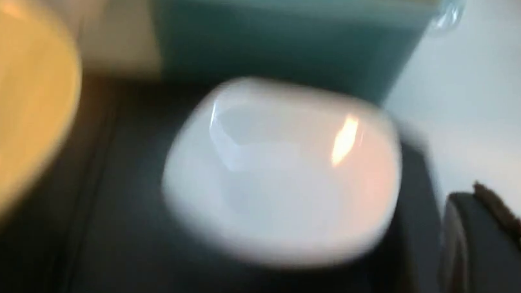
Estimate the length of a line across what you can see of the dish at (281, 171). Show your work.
True size ≈ 13.0 cm
Opposite edges: (169, 151), (396, 200)
Size in pixels = √((396 - 169)² + (200 - 151)²) = 232 px
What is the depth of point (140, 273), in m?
0.304
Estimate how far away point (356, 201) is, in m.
0.341
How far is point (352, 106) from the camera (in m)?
0.388
